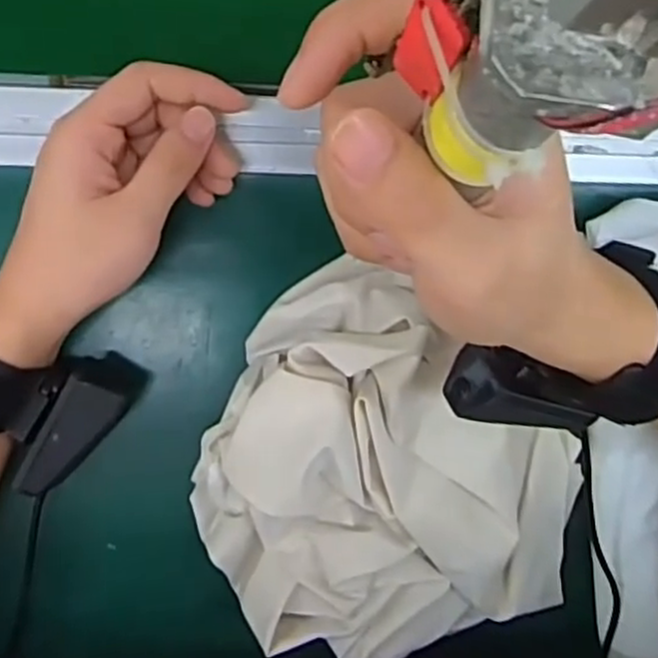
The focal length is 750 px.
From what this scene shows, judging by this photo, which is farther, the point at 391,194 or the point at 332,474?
the point at 332,474

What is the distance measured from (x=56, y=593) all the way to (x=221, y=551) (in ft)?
0.338

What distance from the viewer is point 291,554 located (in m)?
0.382

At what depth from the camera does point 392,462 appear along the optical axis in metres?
0.389

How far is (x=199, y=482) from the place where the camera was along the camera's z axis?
15.64 inches

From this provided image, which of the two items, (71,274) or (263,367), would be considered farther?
(263,367)

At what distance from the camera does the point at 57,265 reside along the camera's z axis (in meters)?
0.330

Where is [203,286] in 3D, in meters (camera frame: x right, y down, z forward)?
(-0.068, -0.023, 0.403)

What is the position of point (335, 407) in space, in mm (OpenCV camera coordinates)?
(3, 38, 361)

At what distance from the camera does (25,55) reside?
0.867m

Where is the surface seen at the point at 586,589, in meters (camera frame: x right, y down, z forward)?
(0.146, 0.147, 0.425)

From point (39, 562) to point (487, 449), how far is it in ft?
0.813

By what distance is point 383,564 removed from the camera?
38.1 cm

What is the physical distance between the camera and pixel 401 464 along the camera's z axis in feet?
1.274

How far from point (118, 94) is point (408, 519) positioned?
0.818 feet

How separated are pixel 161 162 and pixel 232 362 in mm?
121

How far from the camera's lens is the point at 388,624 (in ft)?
1.292

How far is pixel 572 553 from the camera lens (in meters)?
0.426

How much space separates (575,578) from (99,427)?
276 mm

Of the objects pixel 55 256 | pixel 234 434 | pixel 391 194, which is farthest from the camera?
pixel 234 434

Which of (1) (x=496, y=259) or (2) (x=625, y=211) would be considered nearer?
(1) (x=496, y=259)

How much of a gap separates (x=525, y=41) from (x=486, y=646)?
388 millimetres

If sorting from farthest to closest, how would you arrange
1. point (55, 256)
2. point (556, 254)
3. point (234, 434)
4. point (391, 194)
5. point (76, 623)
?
1. point (76, 623)
2. point (234, 434)
3. point (55, 256)
4. point (556, 254)
5. point (391, 194)
